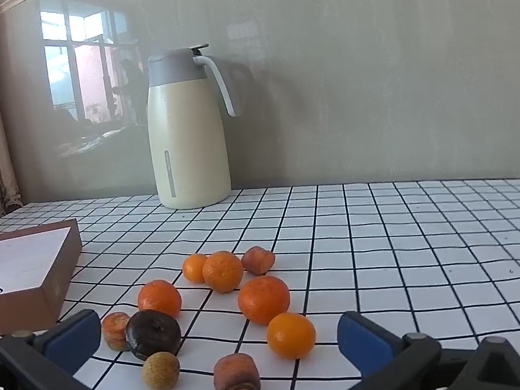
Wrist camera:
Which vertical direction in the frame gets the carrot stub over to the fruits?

Up

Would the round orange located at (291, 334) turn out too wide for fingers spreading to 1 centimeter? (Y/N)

Y

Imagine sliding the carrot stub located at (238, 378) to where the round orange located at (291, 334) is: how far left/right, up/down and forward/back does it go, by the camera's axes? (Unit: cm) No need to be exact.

4 centimeters to the right / 2 centimeters up / 3 centimeters forward

